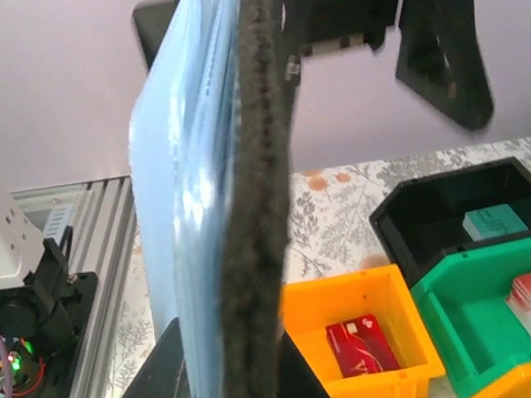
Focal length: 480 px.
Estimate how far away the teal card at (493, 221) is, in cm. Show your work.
Real span ≈ 6.5 cm
Opposite edges: (463, 228), (518, 216)
Span in pixels = sqrt((518 - 463)^2 + (228 - 216)^2) = 56 px
Distance from the camera = focal length * real span / span in pixels = 480 * 6.5 / 56 = 55.7 cm
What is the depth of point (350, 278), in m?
0.484
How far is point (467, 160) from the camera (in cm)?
69.4
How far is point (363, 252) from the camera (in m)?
0.604
